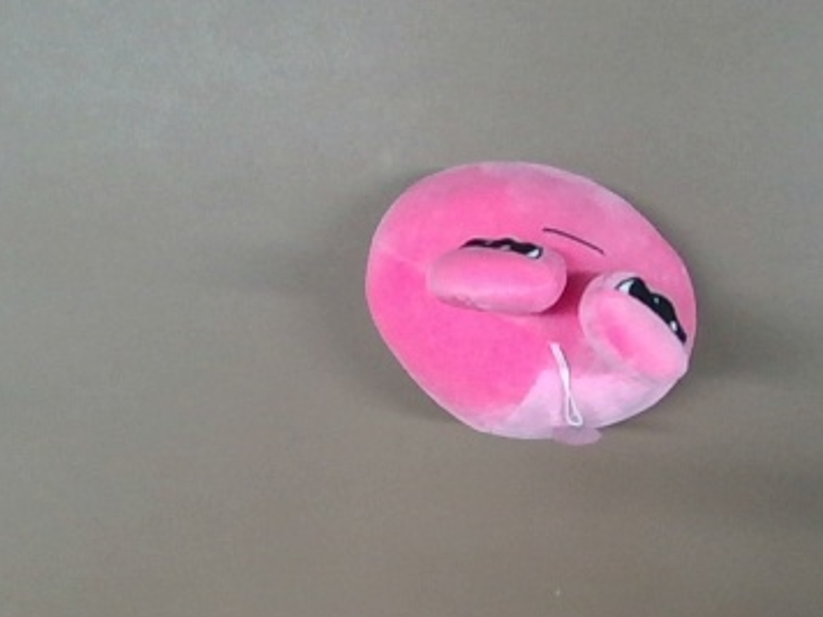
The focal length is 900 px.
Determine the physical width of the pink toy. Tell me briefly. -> About 17 cm, judging by the image.
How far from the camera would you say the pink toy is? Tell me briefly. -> Estimated at 39 cm.
